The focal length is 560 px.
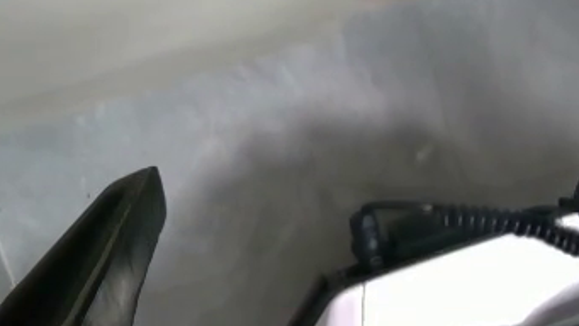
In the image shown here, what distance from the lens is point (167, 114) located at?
641 mm

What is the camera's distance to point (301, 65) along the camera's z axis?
649 millimetres

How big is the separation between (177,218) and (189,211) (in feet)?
0.05

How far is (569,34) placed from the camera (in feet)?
2.18

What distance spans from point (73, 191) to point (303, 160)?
260 mm

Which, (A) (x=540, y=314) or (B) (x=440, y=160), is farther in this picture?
(B) (x=440, y=160)

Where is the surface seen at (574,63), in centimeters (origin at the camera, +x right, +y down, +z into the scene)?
(35.2, -12.2, 66.4)

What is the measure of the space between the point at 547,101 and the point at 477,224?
1.029 feet

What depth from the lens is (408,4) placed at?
0.66 meters

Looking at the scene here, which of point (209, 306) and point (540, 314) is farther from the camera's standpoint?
point (209, 306)

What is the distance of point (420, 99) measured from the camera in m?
0.66

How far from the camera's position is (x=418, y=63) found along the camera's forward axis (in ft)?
2.16

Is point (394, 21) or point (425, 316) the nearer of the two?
point (425, 316)

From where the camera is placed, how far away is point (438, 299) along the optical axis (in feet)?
1.42

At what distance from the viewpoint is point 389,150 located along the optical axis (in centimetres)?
65.7

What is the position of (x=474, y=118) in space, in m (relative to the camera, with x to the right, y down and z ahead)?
(0.226, -0.054, 0.661)

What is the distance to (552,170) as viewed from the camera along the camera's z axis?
0.67 metres

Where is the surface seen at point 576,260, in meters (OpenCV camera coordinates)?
(0.234, 0.079, 0.427)

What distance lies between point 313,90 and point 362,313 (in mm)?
300

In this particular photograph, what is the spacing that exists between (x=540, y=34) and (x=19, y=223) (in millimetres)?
647

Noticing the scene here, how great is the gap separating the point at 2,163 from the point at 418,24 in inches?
19.50
